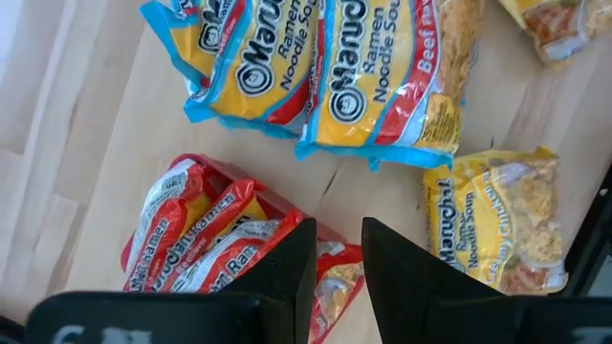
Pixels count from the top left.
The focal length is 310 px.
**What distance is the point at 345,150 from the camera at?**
about 20.2 cm

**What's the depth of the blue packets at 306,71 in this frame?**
about 19.7 cm

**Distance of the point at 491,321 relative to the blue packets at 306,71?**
about 18.0 cm

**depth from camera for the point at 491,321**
about 4.0 cm

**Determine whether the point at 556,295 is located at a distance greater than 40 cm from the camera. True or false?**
false

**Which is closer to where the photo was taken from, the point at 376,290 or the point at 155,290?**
the point at 376,290

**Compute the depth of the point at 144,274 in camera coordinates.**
about 21.7 cm

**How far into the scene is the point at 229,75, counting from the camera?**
about 16.9 cm

